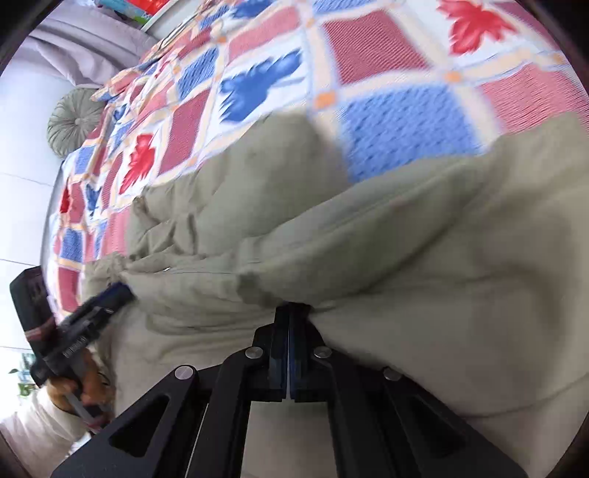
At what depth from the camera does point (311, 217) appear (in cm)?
9.5

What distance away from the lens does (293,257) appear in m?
0.093

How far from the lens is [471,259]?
0.077m

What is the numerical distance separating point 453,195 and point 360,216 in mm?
45

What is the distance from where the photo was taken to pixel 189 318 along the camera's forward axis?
0.142m

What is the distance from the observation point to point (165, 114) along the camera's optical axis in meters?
0.339

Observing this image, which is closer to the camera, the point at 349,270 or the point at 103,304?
the point at 349,270

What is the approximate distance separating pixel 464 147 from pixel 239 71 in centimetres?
30.4

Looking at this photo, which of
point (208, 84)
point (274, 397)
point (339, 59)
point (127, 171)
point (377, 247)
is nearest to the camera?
point (274, 397)

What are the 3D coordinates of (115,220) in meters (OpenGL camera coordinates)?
(-0.341, 0.062, -0.348)

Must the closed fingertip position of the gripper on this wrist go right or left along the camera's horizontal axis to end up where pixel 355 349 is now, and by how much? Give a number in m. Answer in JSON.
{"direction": "right", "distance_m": 0.030}

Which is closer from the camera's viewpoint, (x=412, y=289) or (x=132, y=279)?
(x=412, y=289)

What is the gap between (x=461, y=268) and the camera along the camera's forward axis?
8.0cm

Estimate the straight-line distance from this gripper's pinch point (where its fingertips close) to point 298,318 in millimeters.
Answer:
29

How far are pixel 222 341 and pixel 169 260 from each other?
7.5 centimetres

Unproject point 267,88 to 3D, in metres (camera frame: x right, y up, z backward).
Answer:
(-0.024, 0.183, -0.205)

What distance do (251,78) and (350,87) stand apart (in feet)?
0.488

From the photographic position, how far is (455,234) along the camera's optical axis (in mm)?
82

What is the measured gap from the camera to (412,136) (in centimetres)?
12.0

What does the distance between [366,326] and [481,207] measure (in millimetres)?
79

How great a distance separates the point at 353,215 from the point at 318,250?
20 millimetres

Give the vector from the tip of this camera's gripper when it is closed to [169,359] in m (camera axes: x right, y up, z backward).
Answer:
(-0.097, -0.050, -0.020)

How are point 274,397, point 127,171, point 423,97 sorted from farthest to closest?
point 127,171 > point 423,97 > point 274,397

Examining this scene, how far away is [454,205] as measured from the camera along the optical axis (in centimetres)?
7.8

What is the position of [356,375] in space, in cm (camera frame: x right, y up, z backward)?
(2.2, -4.0, -6.3)

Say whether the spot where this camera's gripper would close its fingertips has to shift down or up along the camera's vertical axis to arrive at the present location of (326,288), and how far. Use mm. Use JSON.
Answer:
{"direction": "up", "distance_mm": 20}
